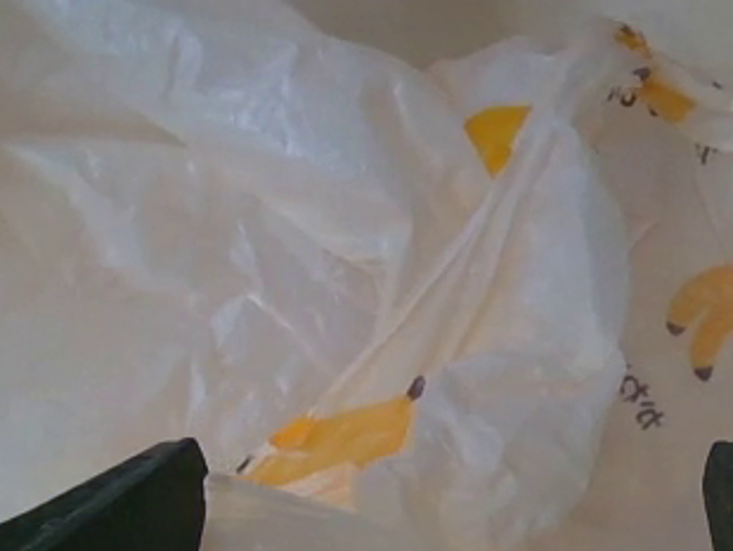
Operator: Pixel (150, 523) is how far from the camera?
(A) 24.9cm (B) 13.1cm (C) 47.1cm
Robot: B
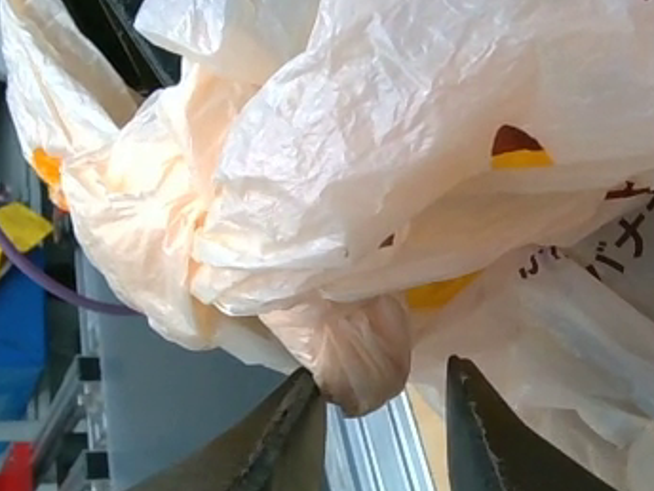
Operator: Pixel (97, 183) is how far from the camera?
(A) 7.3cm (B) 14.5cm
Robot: B
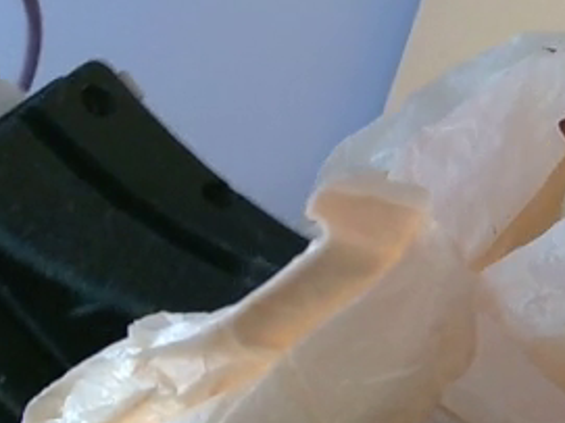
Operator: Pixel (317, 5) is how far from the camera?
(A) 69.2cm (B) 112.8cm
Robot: A
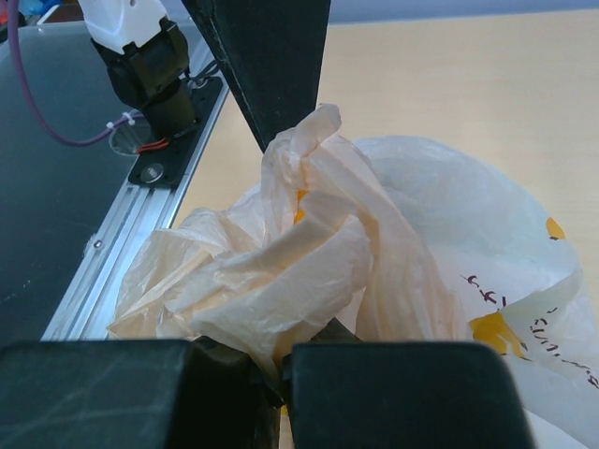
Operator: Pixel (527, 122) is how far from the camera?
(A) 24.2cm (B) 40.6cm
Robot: B
